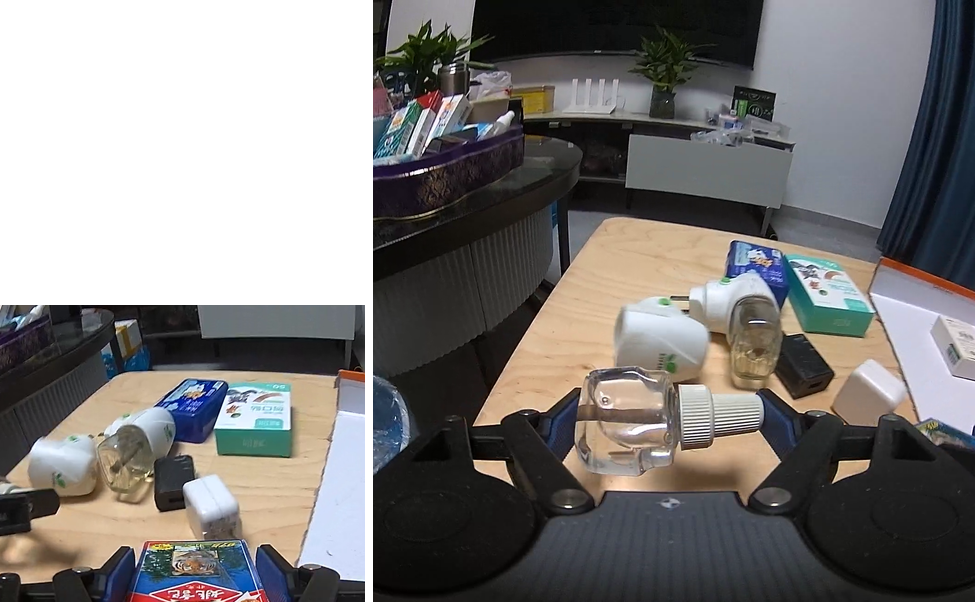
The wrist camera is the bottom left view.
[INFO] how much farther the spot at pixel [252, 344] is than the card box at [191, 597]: 159.3 cm.
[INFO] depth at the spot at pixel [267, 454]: 31.8 cm.
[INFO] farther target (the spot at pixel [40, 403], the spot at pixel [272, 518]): The spot at pixel [40, 403].
